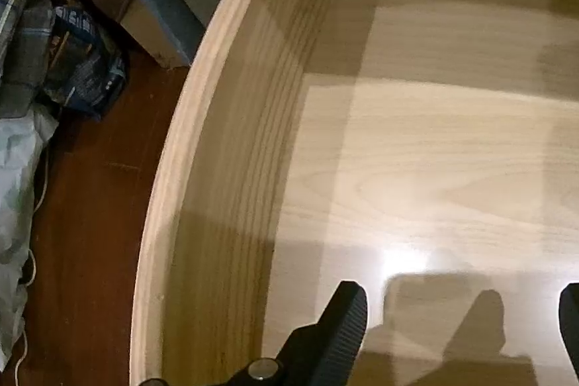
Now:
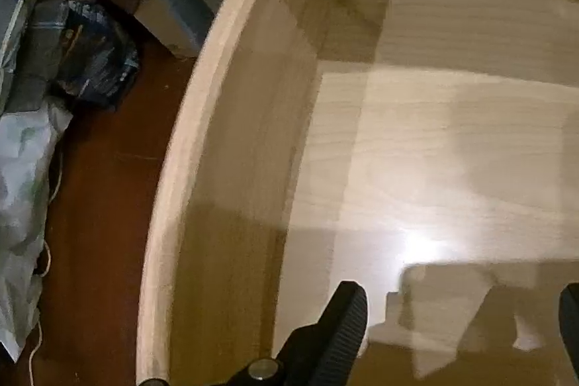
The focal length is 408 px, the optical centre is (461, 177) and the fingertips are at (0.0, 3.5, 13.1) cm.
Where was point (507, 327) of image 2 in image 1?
[493, 334]
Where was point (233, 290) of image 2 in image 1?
[223, 300]
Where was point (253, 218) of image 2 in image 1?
[242, 228]
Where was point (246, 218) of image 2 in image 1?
[235, 229]
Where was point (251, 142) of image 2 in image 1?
[241, 155]
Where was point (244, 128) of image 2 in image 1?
[235, 141]
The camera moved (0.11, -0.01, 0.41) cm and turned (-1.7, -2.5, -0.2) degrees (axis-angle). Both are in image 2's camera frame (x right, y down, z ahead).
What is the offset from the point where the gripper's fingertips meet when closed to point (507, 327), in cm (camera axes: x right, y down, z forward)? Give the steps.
Same point in image 1: (493, 334)
Lens distortion: small
Without the rotation = (493, 334) rotated by (1.7, 2.5, 0.2) degrees = (510, 321)
Parallax in y = 321 - 327 = -6 px, too small to triangulate
Depth by eye ~ 16.7 cm
Right of the camera ~ 2.0 cm
Down from the camera ~ 6.4 cm
From the fingertips = (right, down, depth) - fingertips = (2.0, 6.4, 16.7) - (0.0, 3.5, 13.1) = (2.0, 2.9, 3.6) cm
Between the fingers? no
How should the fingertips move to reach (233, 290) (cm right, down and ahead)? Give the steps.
Same point in image 1: (223, 300)
Lens distortion: too large to triangulate
Depth by eye ~ 13.8 cm
Right of the camera ~ -9.0 cm
Down from the camera ~ 4.4 cm
From the fingertips = (right, down, depth) - fingertips = (-9.0, 4.4, 13.8) - (0.0, 3.5, 13.1) = (-9.0, 0.9, 0.7) cm
Between the fingers? no
